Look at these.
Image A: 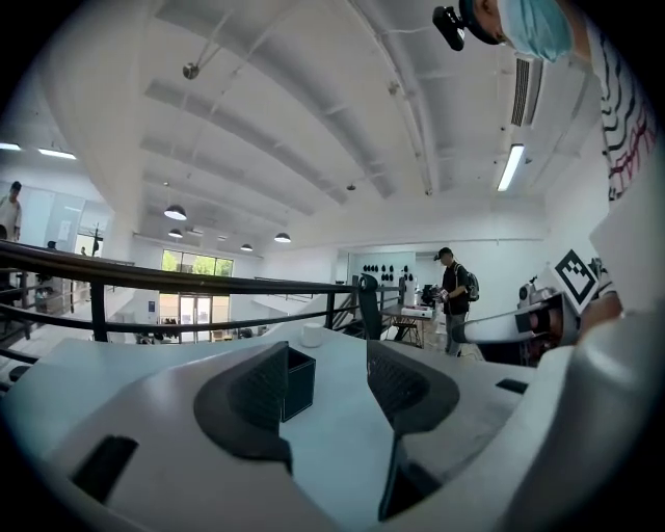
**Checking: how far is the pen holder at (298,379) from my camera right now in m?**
0.28 m from the camera.

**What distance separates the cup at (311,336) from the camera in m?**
Close to 0.64 m.

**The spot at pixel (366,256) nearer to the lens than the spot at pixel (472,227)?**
nope

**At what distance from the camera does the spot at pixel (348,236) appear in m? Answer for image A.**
Maybe 5.29 m.

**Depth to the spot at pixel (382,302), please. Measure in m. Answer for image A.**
It's about 2.55 m away.

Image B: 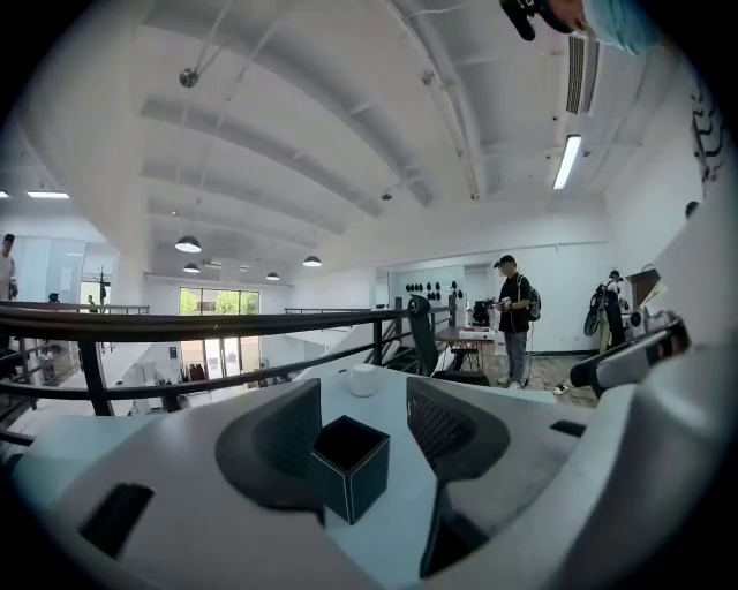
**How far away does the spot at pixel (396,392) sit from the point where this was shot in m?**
Roughly 0.58 m.

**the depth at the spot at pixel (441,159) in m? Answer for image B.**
Close to 2.80 m.

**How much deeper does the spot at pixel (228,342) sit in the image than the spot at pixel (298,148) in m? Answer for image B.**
Approximately 3.59 m.

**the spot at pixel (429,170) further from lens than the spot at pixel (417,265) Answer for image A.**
nope

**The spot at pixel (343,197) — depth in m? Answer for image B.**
4.05 m, roughly.

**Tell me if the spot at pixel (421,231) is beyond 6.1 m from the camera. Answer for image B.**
nope

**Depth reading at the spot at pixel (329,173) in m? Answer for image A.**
It's about 4.00 m away.

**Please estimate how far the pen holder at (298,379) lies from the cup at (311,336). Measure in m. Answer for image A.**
Estimated: 0.37 m.

